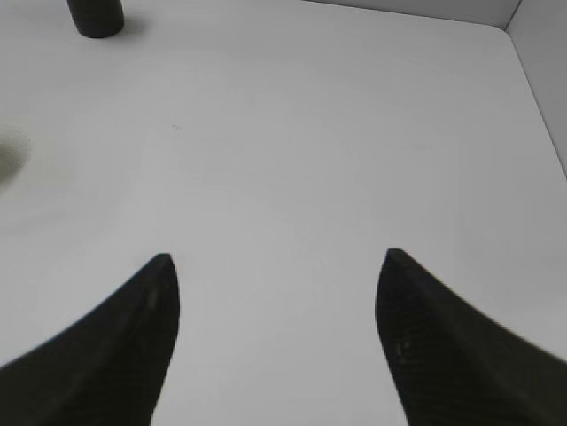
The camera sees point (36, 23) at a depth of 53.3 cm.
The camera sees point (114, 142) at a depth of 42.4 cm.
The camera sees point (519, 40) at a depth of 57.2 cm.
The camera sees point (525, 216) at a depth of 40.6 cm.
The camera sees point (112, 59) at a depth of 50.1 cm.
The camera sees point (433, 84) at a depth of 51.8 cm.
